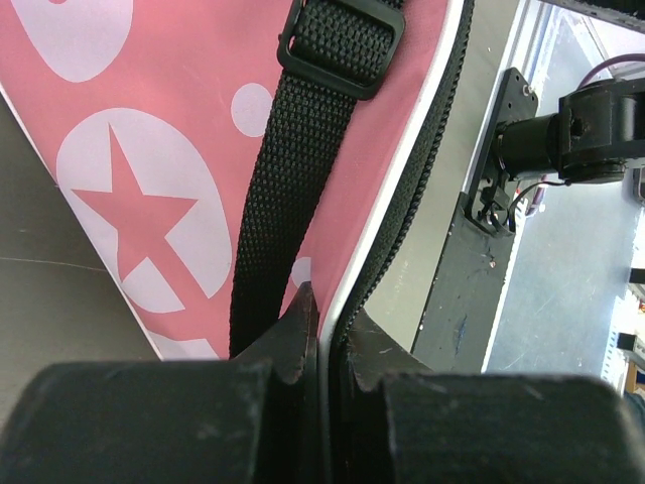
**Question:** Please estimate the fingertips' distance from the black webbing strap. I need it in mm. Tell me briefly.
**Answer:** About 91 millimetres.

